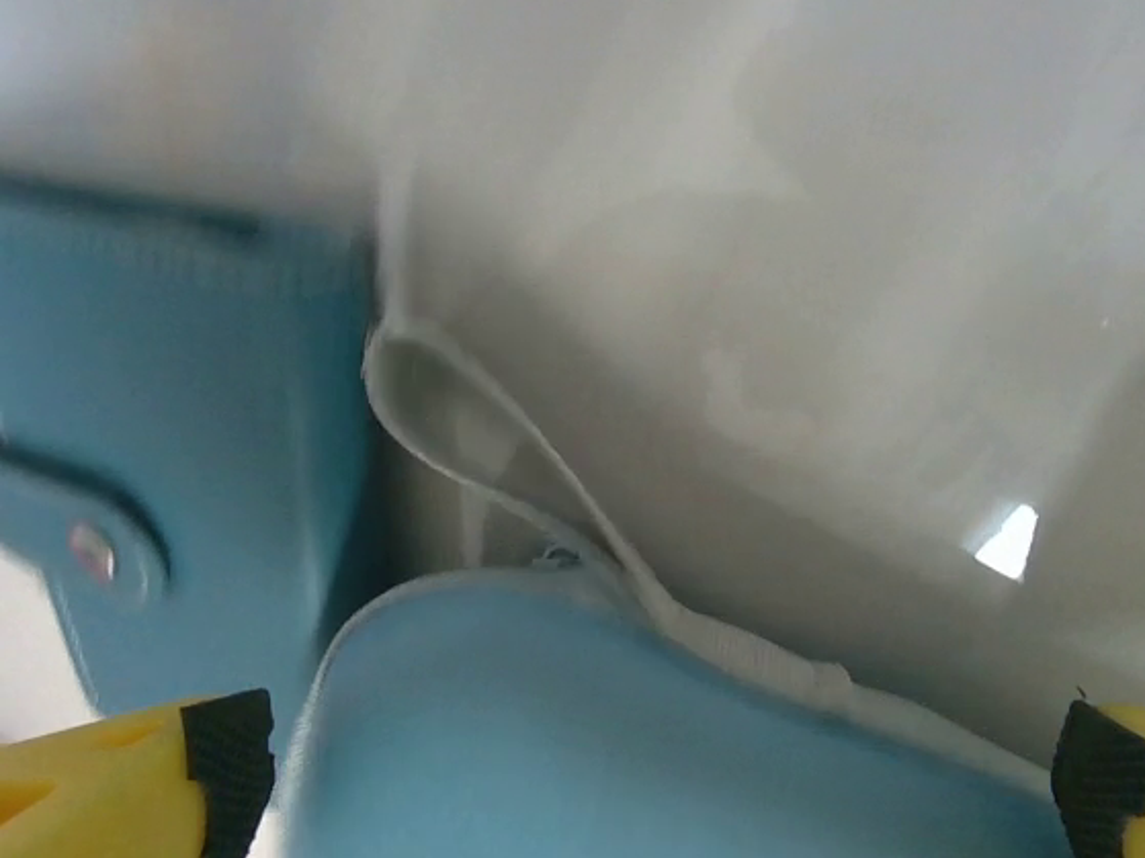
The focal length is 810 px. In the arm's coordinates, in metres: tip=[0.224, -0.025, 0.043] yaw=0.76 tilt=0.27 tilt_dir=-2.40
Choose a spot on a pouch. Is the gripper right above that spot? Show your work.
Pouch: pixel (164, 453)
Where the gripper would land: (662, 740)
Offset right in the picture ≈ -0.078 m
Offset up in the picture ≈ 0.021 m
Picture right, in the arm's axes = (cos(yaw), sin(yaw)) = (cos(0.76), sin(0.76)) = (0.725, 0.689)
Picture up, in the arm's axes = (-sin(yaw), cos(yaw)) = (-0.689, 0.725)
Move = offset right × picture right + offset up × picture up = -0.078 × (0.725, 0.689) + 0.021 × (-0.689, 0.725) = (-0.071, -0.039) m
Goal = tip + move = (0.224, -0.025) + (-0.071, -0.039) = (0.153, -0.064) m
Length of the move = √((-0.071)² + (-0.039)²) = 0.081 m
Lined up (within 0.02 m)? 0.081 ≥ 0.02, so no
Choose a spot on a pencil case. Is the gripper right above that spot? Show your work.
Pencil case: pixel (615, 801)
Where the gripper would land: (662, 740)
Offset right in the picture ≈ -0.003 m
Offset up in the picture ≈ -0.003 m
Picture right, in the arm's axes = (cos(yaw), sin(yaw)) = (cos(0.76), sin(0.76)) = (0.725, 0.689)
Picture up, in the arm's axes = (-sin(yaw), cos(yaw)) = (-0.689, 0.725)
Move = offset right × picture right + offset up × picture up = -0.003 × (0.725, 0.689) + (-0.003) × (-0.689, 0.725) = (0.000, -0.004) m
Goal = tip + move = (0.224, -0.025) + (0.000, -0.004) = (0.224, -0.029) m
Length of the move = √(0.000² + (-0.004)²) = 0.004 m
Lined up (within 0.02 m)? 0.004 < 0.02, so yes
